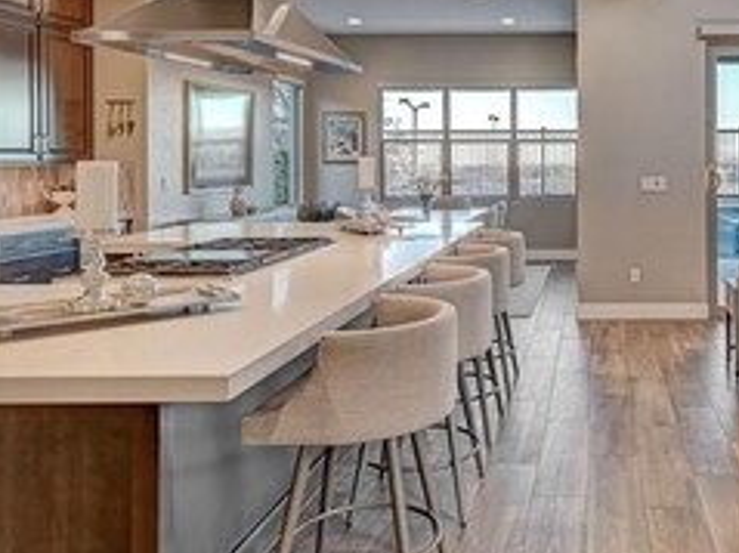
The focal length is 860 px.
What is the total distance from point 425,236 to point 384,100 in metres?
6.75

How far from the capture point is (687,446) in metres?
3.71

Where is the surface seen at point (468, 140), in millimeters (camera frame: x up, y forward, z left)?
(1717, 10745, -1274)

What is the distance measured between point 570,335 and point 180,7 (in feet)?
12.2

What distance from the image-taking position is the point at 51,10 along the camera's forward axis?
6.42m

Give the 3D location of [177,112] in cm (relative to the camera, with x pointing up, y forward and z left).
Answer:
(133, 724, 142)

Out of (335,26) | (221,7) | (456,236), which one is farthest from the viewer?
(335,26)

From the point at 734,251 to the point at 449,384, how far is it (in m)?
4.99

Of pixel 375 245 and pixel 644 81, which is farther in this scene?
pixel 644 81

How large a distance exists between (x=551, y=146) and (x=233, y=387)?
29.9ft

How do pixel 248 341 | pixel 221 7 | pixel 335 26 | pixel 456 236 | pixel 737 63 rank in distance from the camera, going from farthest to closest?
pixel 335 26
pixel 737 63
pixel 456 236
pixel 221 7
pixel 248 341

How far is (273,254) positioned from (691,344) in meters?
3.27

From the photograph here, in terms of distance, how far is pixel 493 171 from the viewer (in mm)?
10771

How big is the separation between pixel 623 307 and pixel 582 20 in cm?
231

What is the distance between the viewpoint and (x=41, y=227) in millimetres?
5894

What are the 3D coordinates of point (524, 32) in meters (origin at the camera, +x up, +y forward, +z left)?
(3.01, 10.21, -1.90)

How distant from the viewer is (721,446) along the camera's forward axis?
3676 mm

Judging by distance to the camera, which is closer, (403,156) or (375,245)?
(375,245)

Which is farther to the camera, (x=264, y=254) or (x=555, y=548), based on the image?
(x=264, y=254)

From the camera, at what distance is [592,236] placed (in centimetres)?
666

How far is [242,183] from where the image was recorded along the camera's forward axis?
8.36m

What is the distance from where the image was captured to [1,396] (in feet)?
6.70

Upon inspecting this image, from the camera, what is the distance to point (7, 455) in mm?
2417
